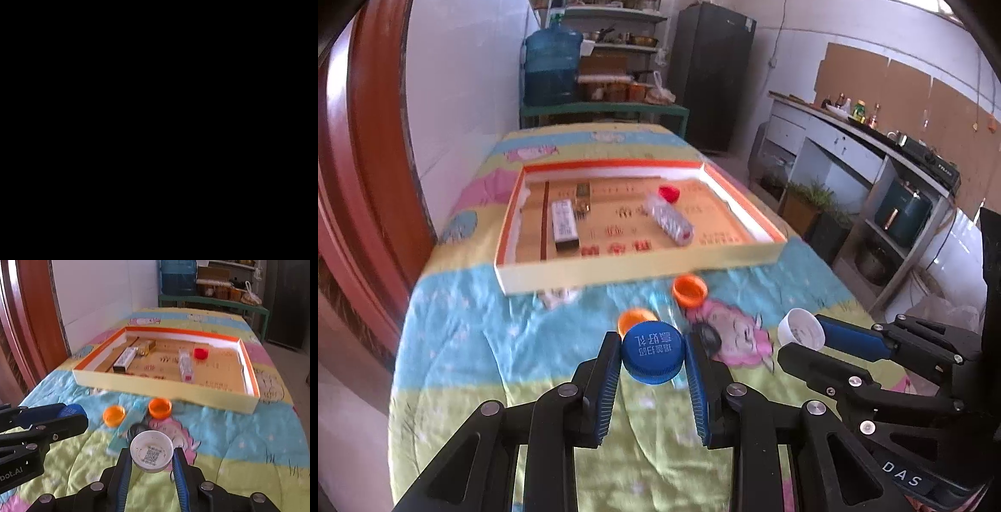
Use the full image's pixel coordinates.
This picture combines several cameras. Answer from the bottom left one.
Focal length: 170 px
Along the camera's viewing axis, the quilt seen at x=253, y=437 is 19.3 cm out.
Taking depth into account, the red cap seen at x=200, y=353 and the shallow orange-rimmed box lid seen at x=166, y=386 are 15.7 cm apart.
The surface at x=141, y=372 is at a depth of 31.1 cm.
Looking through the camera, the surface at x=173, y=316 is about 64.5 cm away.
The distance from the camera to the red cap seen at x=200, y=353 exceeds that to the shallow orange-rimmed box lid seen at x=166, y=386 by 11.5 cm.
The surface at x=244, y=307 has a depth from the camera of 101.4 cm.
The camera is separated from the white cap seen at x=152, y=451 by 11.5 cm.
